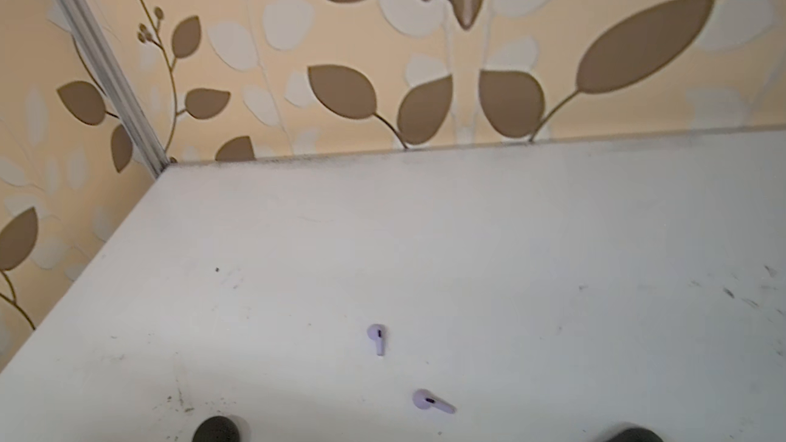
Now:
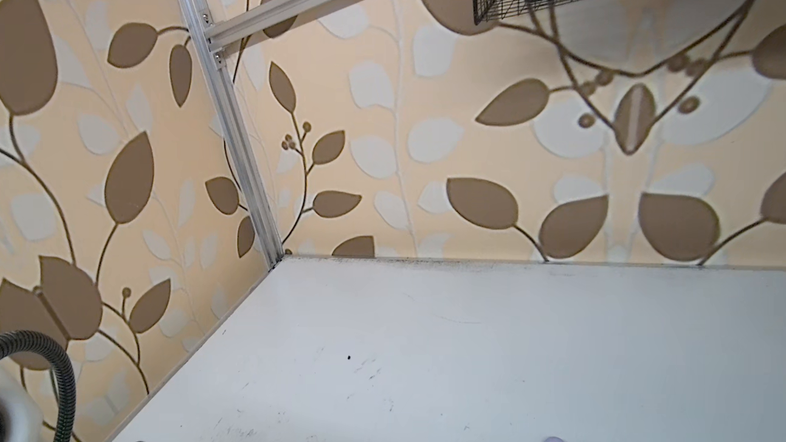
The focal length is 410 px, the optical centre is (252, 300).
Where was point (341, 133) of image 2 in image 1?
[195, 19]
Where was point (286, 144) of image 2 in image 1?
[142, 35]
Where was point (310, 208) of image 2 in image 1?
[183, 109]
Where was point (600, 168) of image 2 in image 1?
[443, 45]
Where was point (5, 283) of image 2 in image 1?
out of view
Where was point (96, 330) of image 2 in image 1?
out of view
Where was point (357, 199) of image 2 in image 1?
[227, 96]
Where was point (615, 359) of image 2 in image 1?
[440, 243]
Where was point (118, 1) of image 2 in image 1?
out of view
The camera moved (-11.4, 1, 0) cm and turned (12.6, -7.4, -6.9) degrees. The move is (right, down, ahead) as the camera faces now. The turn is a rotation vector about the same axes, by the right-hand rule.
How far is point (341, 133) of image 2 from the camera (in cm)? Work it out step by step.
Match in image 1: (195, 19)
Lens distortion: small, but non-square pixels can throw off triangulation
Depth ≈ 71.2 cm
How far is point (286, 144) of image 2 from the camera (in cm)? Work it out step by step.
Match in image 1: (142, 35)
Lens distortion: small, but non-square pixels can throw off triangulation
Depth ≈ 78.9 cm
